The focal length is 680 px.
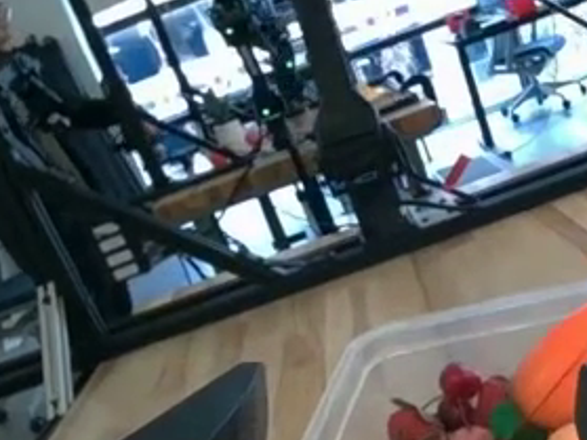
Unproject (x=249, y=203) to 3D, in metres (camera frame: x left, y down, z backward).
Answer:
(0.113, -0.043, -1.901)

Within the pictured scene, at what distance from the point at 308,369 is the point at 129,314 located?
363mm

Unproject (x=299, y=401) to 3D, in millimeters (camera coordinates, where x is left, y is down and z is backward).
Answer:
(-6, 142, -532)

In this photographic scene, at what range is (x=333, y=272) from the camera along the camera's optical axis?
2.553ft

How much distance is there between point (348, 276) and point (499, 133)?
11.155ft

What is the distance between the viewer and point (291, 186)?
1.869 m

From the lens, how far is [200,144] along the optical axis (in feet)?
6.923

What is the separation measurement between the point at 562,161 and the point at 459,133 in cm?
320.3

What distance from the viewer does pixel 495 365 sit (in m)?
0.417

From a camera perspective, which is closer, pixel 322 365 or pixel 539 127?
pixel 322 365

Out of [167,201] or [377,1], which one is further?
[377,1]

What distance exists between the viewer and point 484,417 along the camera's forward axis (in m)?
0.343

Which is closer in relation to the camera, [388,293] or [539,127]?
[388,293]

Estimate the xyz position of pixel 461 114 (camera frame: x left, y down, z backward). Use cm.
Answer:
(-97.1, -60.0, -390.6)

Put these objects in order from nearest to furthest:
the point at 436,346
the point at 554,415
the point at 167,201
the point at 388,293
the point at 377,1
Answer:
the point at 554,415
the point at 436,346
the point at 388,293
the point at 167,201
the point at 377,1

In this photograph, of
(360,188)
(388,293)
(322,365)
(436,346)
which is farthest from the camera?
(360,188)

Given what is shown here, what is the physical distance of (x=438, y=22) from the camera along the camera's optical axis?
3789 mm

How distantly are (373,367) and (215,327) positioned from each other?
1.235 ft

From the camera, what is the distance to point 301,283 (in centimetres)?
78.5

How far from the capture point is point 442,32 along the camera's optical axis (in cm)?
382.1

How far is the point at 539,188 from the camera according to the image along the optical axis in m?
0.755

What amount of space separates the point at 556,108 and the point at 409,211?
374.2 centimetres

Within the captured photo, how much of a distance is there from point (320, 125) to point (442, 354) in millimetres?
351
